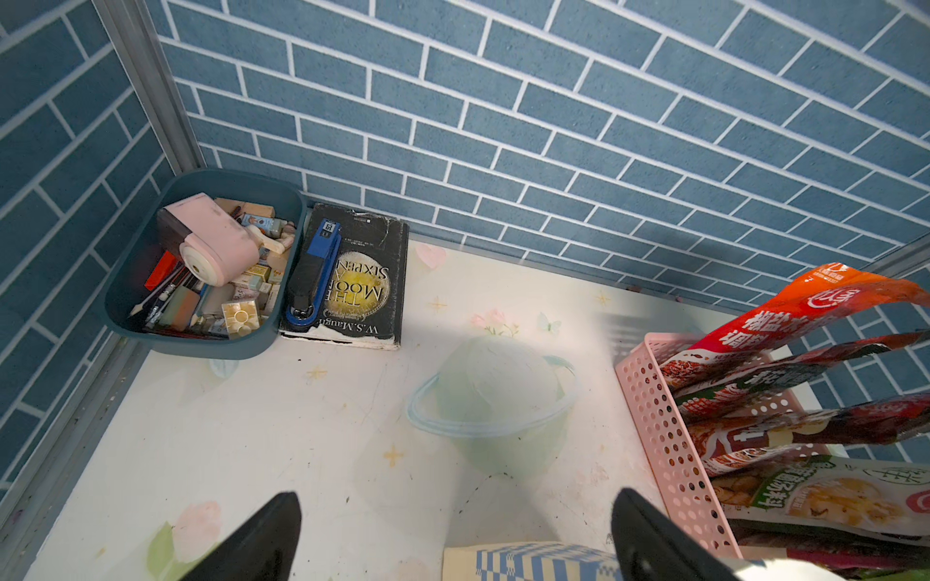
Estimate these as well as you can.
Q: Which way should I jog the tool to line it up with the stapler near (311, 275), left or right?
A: left
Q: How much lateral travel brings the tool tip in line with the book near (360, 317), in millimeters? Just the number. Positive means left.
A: +127
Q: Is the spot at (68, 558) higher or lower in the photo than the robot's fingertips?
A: lower
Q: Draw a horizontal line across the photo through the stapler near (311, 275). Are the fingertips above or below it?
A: below
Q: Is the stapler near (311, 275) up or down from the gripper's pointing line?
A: down
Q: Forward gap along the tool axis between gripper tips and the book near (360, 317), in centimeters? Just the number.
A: 32.4
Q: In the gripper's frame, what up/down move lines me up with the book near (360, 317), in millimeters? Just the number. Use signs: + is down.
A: +117
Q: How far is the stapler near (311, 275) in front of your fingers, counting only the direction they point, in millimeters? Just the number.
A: 303
